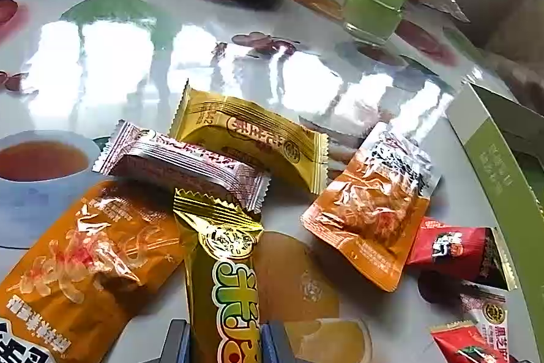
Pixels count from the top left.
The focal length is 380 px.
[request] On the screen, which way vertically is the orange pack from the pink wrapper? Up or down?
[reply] Down.
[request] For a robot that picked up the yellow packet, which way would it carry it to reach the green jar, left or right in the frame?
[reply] Right.
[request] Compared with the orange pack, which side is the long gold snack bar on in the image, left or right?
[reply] Right.
